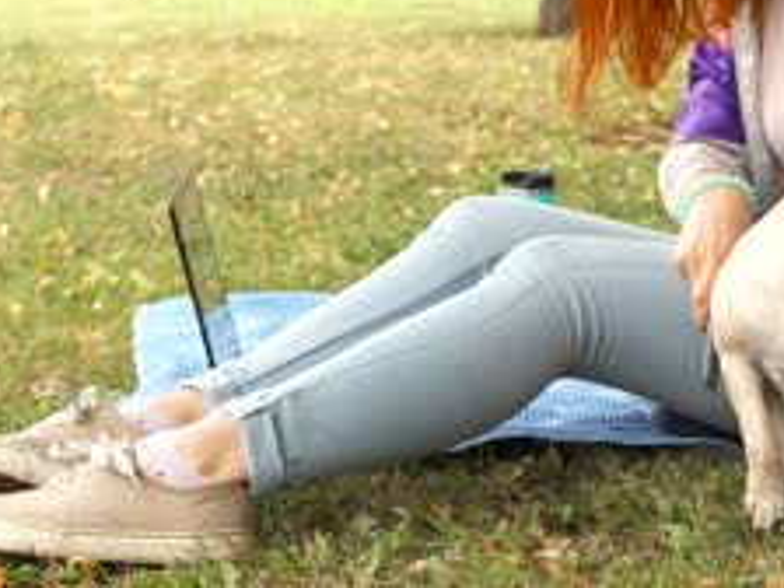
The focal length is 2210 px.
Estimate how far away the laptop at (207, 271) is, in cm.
382.6
